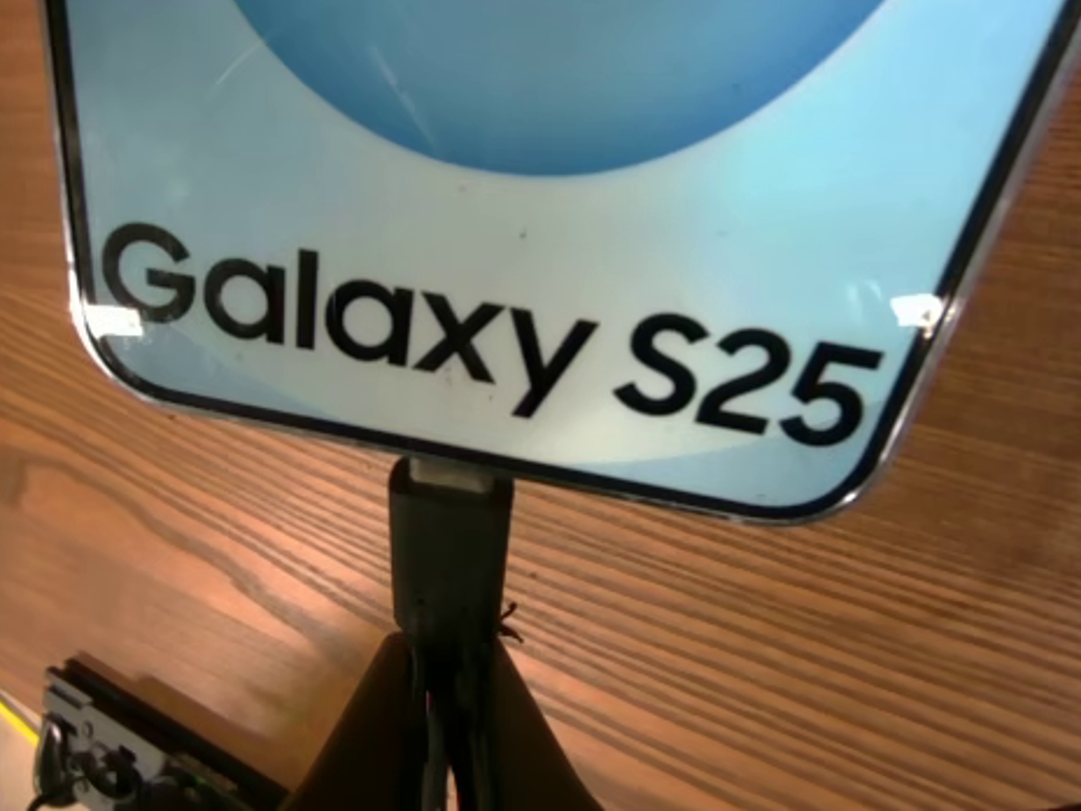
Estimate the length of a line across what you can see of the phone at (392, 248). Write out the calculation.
Real size ≈ 6.9 cm
Endpoints: (71, 248), (986, 248)
Size in the image = 986 - 71 = 915 px
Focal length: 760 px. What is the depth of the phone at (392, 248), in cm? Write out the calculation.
Distance from the camera = focal length × real size / size in the image = 760 × 6.9 / 915 = 5.7 cm
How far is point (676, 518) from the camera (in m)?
0.302
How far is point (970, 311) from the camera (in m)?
0.249
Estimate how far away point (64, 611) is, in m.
0.500
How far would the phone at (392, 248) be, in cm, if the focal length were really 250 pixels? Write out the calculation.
Distance from the camera = focal length × real size / size in the image = 250 × 6.9 / 915 = 1.9 cm
